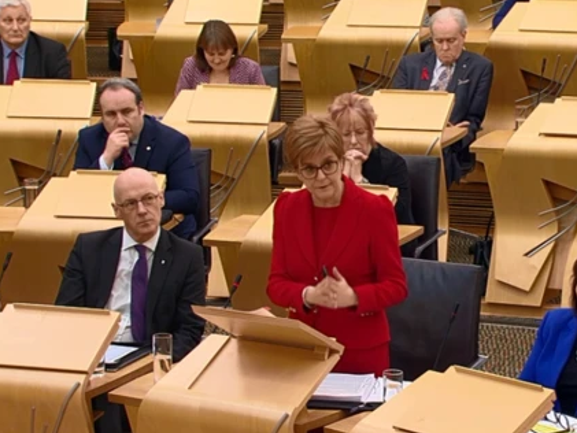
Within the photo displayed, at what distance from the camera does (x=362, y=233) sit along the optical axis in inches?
220

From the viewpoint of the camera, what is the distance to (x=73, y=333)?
5.50 meters

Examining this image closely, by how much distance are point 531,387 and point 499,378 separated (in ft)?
0.37

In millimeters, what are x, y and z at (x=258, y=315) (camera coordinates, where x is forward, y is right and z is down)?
(4913, -57, 187)

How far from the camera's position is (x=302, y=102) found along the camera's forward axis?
1296 centimetres

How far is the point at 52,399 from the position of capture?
5.27m

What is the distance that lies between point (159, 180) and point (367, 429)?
3.25 metres

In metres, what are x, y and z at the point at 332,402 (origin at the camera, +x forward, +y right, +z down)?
(5.18, 0.09, 0.37)

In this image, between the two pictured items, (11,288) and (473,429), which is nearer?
(473,429)

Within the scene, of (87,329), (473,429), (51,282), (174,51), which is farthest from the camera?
(174,51)

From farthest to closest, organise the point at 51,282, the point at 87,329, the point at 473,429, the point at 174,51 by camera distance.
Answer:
the point at 174,51 → the point at 51,282 → the point at 87,329 → the point at 473,429

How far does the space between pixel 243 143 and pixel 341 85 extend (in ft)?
6.73

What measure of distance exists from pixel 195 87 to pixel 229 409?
5.77 metres

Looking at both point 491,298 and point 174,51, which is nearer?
point 491,298

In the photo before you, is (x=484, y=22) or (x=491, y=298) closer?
(x=491, y=298)

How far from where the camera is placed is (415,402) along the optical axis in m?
4.73

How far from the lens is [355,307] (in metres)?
5.55

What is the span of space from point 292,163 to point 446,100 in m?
4.08

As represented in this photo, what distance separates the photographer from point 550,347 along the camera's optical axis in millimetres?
5480

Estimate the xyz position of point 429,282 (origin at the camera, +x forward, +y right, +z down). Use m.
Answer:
(6.25, 0.34, 0.16)

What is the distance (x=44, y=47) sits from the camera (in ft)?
35.8

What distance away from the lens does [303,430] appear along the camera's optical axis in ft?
16.3

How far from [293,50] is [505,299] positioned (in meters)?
3.16
